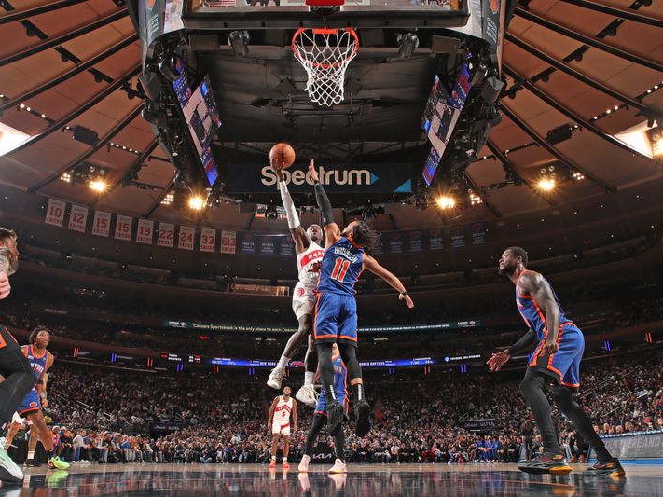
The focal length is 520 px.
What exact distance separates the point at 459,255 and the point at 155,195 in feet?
64.4

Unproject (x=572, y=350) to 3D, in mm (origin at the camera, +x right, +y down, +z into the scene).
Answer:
(2396, 1013, 5245)

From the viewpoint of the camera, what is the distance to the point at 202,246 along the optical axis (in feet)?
105

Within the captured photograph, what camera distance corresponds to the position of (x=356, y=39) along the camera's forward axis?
8.47 metres

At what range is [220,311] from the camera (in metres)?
37.2

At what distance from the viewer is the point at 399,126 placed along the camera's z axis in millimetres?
12326

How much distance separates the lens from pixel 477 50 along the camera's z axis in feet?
29.5

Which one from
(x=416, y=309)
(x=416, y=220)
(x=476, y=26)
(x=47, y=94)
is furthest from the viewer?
(x=416, y=309)

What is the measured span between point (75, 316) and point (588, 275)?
1251 inches

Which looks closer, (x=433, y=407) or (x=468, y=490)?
(x=468, y=490)

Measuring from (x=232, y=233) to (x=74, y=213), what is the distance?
896 cm

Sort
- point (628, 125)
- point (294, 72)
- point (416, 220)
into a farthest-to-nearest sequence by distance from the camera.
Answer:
point (416, 220) > point (628, 125) > point (294, 72)

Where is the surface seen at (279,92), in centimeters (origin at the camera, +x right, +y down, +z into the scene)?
(-116, -344, 1152)

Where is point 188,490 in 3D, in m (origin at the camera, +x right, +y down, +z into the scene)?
(-0.83, 1.42, 3.04)

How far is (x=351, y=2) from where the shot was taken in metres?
7.49

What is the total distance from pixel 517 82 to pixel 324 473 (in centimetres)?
1213

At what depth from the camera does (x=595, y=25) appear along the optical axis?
12579 mm

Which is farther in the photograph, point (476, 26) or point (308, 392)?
point (476, 26)

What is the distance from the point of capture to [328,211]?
231 inches

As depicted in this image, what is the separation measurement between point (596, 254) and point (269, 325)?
2120 centimetres

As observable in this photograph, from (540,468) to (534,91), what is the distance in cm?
1265

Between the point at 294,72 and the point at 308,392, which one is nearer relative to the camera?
the point at 308,392

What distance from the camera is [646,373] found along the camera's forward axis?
25.6 m
